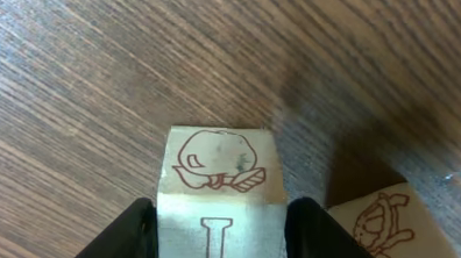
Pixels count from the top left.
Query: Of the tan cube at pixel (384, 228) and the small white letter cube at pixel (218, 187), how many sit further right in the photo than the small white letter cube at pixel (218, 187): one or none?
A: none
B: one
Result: B
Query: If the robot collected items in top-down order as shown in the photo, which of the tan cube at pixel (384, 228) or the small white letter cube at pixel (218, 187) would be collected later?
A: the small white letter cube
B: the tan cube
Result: B
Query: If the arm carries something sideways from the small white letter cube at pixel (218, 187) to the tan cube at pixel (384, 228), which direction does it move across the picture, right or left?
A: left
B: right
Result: B
